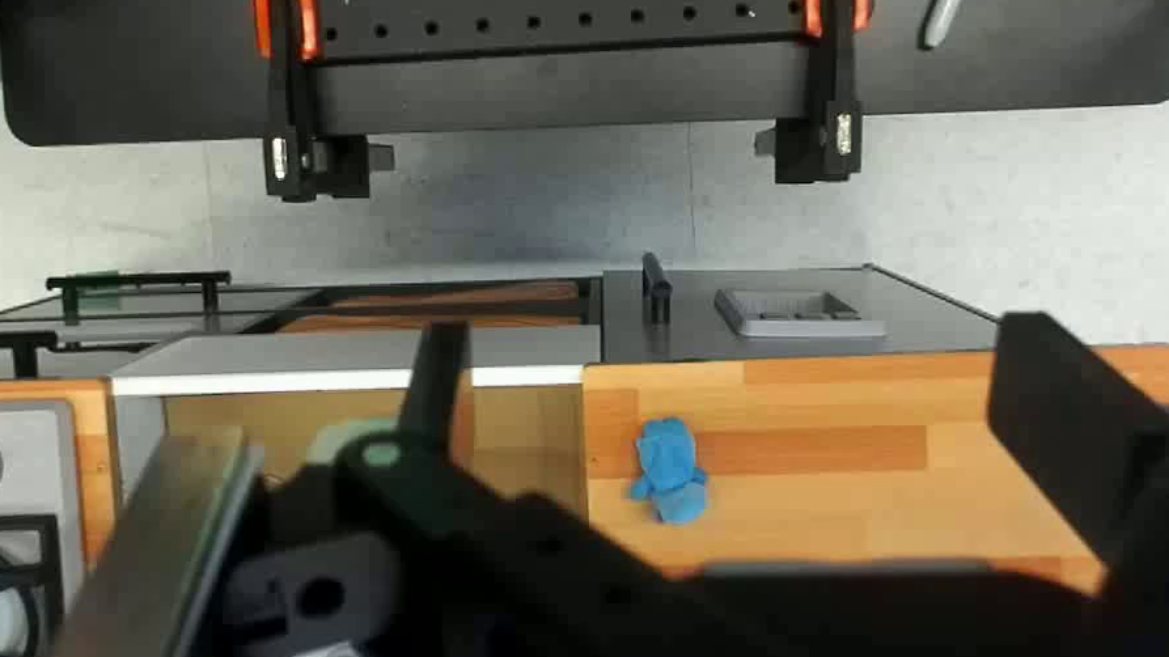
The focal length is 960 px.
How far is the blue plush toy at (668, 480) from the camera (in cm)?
57.8
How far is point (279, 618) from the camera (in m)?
0.111
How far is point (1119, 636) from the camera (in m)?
0.076
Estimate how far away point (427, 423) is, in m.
0.123
